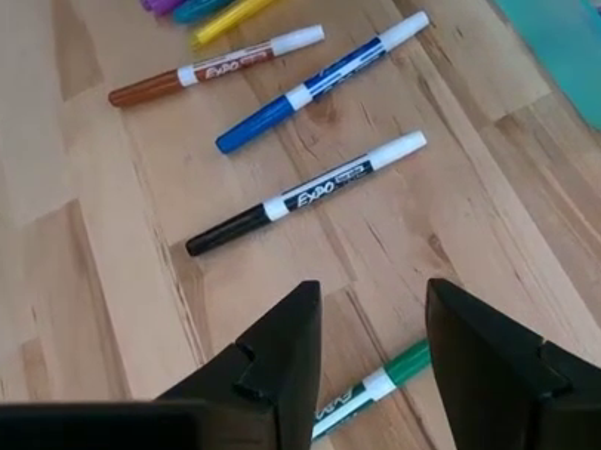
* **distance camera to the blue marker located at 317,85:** 262 millimetres
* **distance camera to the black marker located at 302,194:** 246 millimetres
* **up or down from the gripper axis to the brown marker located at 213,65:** up
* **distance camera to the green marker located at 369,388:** 215 millimetres
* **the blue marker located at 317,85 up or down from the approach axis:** up
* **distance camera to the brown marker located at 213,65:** 280 millimetres
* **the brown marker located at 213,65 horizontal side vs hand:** left
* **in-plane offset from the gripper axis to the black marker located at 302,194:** left: 26 millimetres / down: 20 millimetres
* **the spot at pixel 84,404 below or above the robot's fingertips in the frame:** below
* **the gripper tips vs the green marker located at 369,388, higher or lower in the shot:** higher
